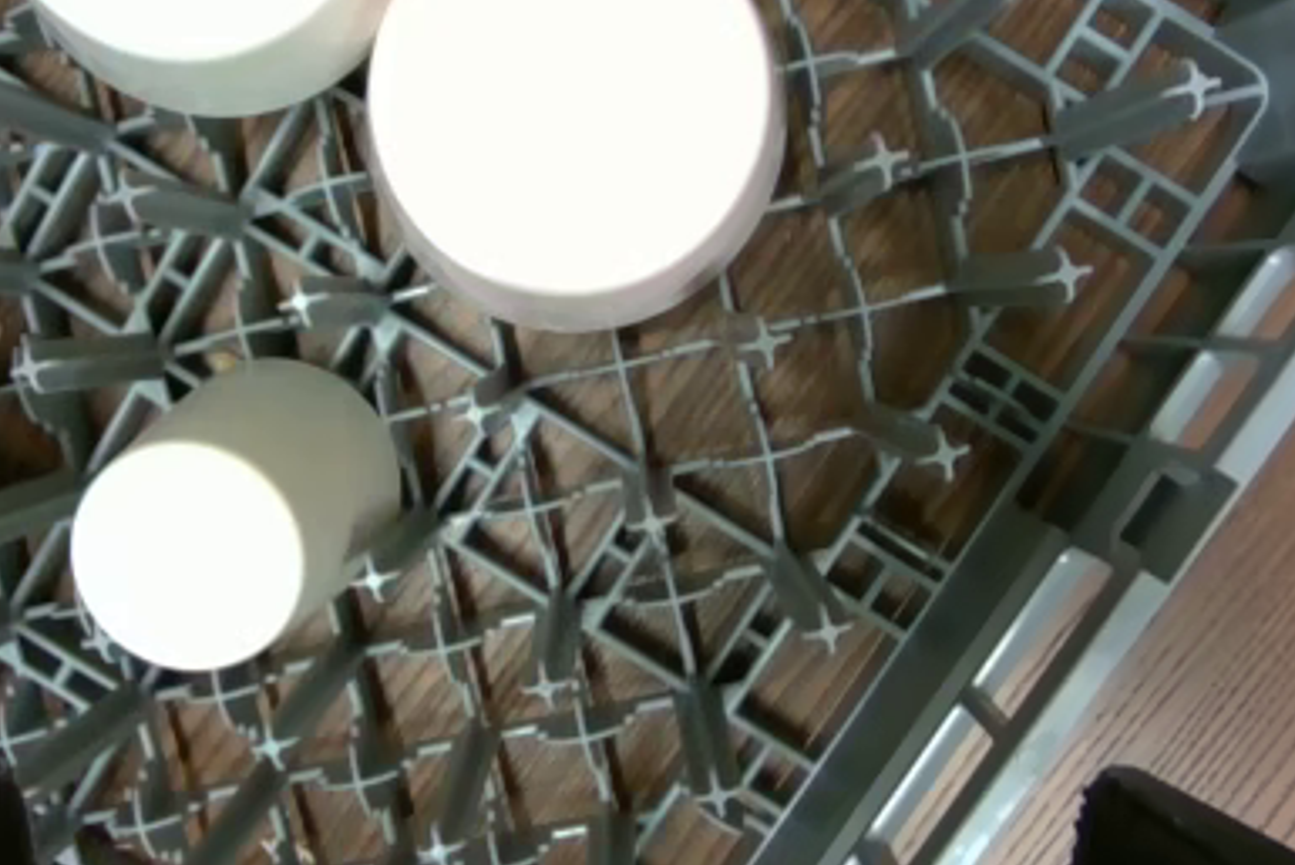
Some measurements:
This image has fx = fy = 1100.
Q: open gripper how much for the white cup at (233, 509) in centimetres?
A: Something like 5.9 cm.
